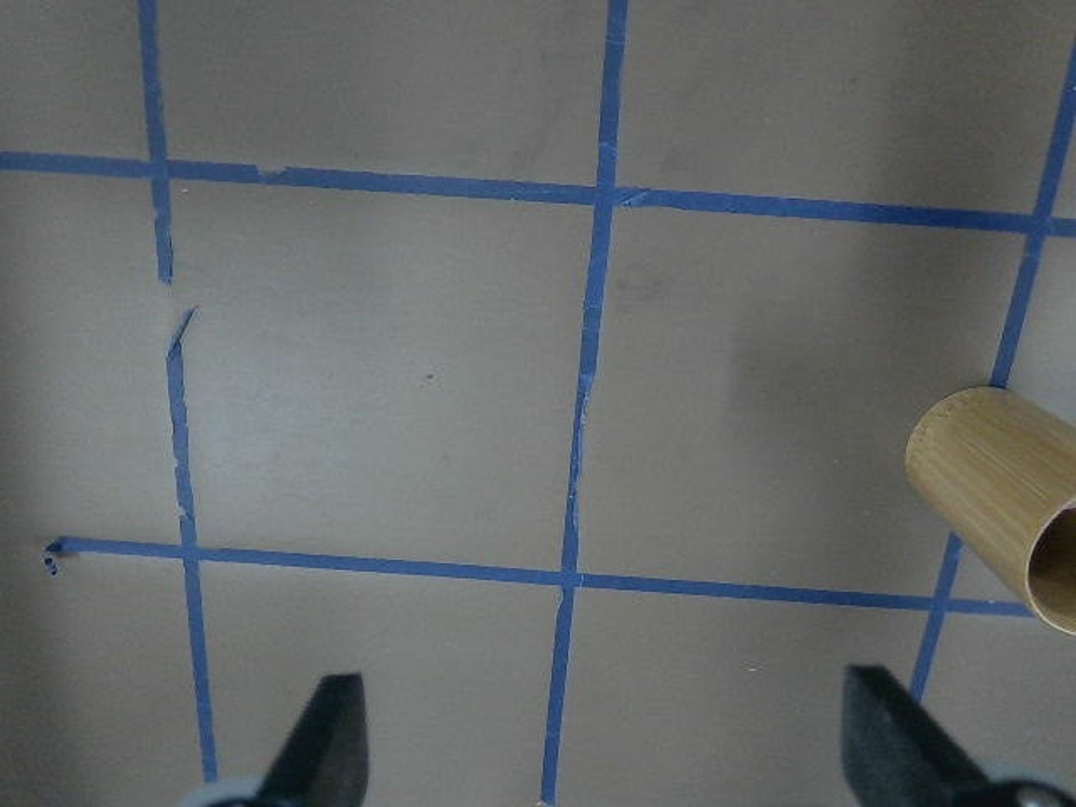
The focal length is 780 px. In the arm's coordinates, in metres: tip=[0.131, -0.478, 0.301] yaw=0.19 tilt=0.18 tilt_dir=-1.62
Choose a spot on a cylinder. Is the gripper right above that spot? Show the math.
Cylinder: pixel (992, 461)
Going straight down, the gripper lands at: (584, 366)
Offset right in the image ≈ 0.205 m
Offset up in the image ≈ -0.036 m
Image right, in the arm's axes = (cos(yaw), sin(yaw)) = (cos(0.19), sin(0.19)) = (0.982, 0.189)
Image up, in the arm's axes = (-sin(yaw), cos(yaw)) = (-0.189, 0.982)
Move = offset right × image right + offset up × image up = 0.205 × (0.982, 0.189) + (-0.036) × (-0.189, 0.982) = (0.208, 0.003) m
Target = tip + move = (0.131, -0.478) + (0.208, 0.003) = (0.339, -0.475) m
Length of the move = √(0.208² + 0.003²) = 0.208 m
Lined up (within 0.02 m)? 0.208 ≥ 0.02, so no
